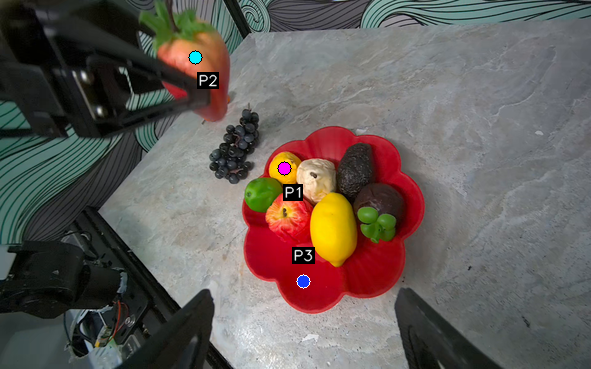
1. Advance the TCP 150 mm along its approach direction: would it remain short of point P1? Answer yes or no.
Yes.
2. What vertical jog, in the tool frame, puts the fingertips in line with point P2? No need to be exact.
Up: 96 mm.
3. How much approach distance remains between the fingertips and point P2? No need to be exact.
96 mm.
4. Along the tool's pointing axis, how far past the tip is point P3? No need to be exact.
129 mm.
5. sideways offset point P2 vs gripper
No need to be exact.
Left: 72 mm.
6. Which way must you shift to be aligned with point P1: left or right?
Left.
